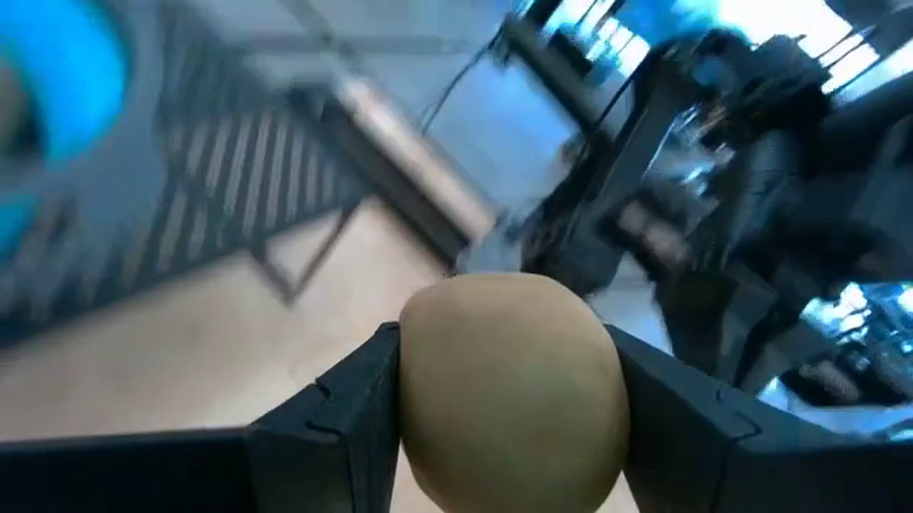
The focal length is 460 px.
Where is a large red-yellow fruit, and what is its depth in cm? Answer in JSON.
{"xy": [515, 422], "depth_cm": 8.2}
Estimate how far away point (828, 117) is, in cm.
26.6
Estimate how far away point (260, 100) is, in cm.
32.6
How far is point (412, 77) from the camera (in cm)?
279.2
